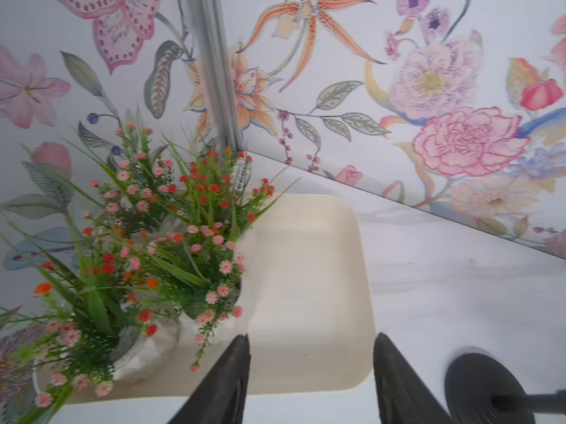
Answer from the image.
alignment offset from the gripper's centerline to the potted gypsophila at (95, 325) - left: 19.6 cm, down: 9.7 cm
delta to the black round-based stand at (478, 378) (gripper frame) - right: 22.9 cm, down: 25.5 cm, forward: 13.8 cm
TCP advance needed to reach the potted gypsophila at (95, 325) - 8.9 cm
